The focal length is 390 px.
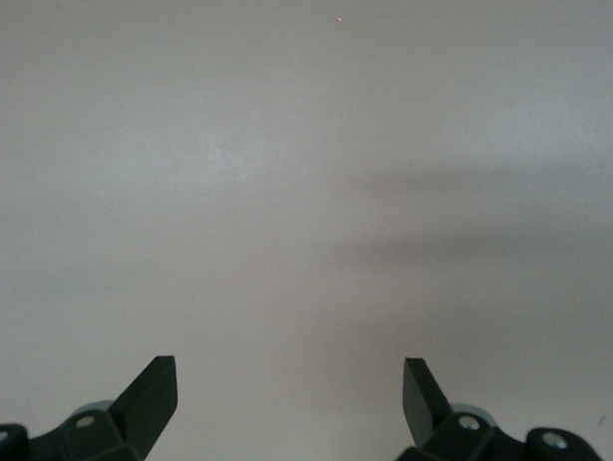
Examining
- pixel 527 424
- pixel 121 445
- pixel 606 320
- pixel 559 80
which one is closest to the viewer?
pixel 121 445

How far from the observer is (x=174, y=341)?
579 millimetres

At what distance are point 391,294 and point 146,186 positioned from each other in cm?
37.4

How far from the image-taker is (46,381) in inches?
23.59

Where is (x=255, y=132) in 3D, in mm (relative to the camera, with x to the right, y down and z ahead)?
(-67, -130, 517)

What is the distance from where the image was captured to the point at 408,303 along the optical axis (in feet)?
1.780

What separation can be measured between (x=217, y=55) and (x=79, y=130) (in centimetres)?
21.8

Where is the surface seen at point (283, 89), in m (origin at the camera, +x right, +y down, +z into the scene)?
(-0.030, -0.184, 0.506)

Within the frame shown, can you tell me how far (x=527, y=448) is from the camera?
0.297 ft

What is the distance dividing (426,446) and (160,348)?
594 mm

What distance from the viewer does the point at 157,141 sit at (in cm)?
52.8

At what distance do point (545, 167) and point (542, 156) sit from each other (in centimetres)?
1.5

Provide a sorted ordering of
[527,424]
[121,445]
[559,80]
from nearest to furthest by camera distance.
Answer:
[121,445]
[559,80]
[527,424]

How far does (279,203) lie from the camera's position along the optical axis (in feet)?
1.737

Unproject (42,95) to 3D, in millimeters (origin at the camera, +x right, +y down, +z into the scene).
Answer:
(-359, -184, 532)

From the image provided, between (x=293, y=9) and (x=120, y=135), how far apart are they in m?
0.284

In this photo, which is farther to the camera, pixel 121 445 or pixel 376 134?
pixel 376 134

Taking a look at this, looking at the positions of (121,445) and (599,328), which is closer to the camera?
(121,445)

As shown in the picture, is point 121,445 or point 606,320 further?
point 606,320

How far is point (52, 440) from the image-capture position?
0.098 metres

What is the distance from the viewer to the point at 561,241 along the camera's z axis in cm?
51.0

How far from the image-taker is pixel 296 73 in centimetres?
50.2

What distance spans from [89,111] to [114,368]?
0.377 meters
